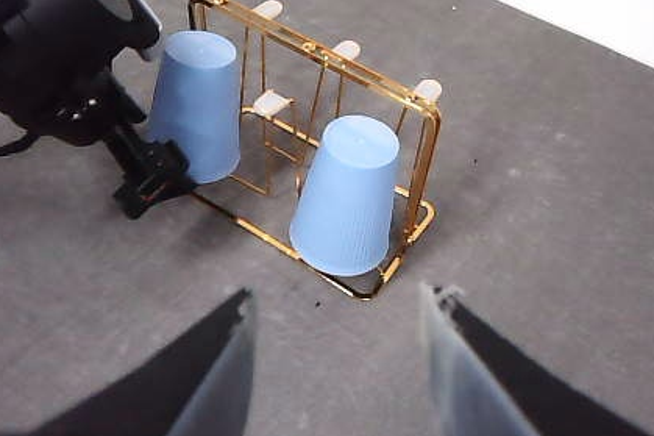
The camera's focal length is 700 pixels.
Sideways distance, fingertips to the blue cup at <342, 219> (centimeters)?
0.6cm to the left
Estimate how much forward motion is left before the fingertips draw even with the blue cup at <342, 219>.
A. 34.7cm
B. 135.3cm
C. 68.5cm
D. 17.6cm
A
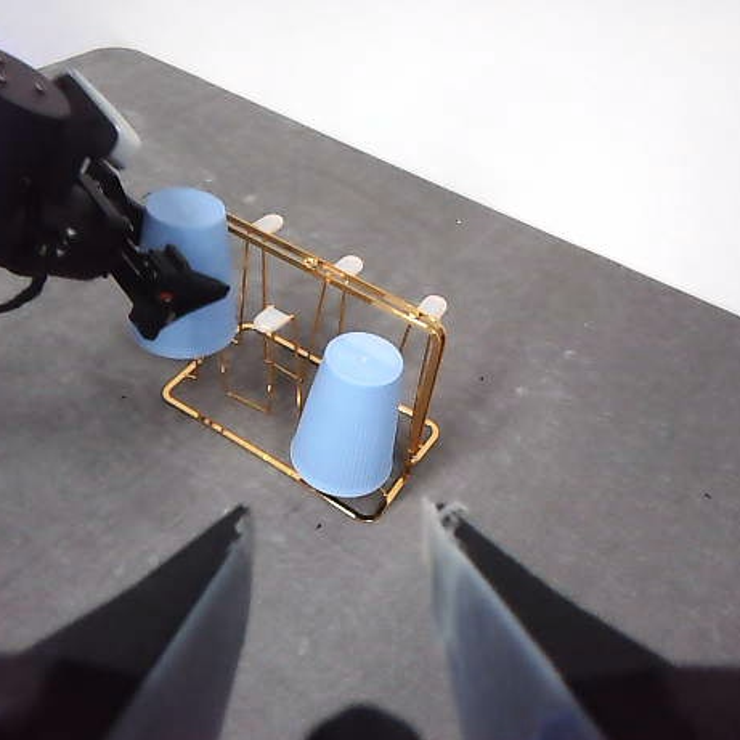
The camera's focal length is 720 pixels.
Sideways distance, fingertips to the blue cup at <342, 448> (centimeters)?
0.6cm to the left
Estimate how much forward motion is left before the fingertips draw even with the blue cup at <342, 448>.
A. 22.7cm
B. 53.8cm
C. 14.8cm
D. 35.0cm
D
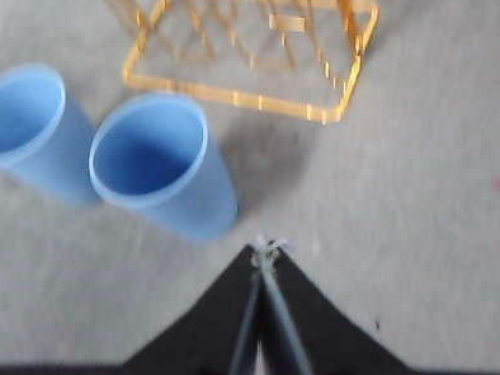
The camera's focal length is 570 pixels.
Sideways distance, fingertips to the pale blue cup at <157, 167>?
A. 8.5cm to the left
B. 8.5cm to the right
A
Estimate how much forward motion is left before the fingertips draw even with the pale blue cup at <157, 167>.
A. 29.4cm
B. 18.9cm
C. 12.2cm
A
